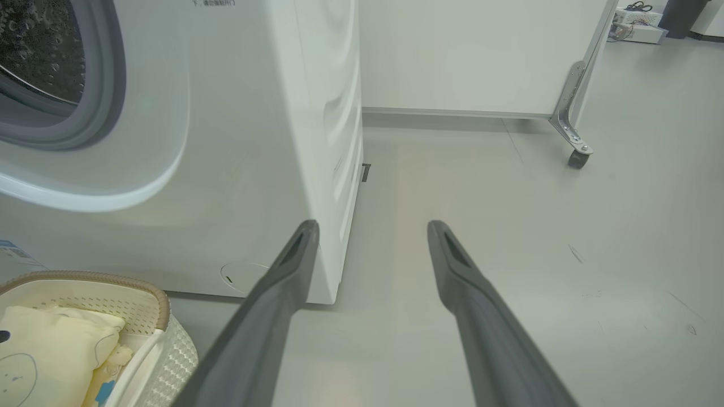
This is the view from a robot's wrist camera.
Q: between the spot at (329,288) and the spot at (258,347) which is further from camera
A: the spot at (329,288)
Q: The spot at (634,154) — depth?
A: 789 mm
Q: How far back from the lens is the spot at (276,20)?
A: 188 mm
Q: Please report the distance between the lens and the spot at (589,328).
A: 434 mm
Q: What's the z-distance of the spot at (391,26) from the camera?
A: 691 mm
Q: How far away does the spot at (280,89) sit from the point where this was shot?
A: 216 mm
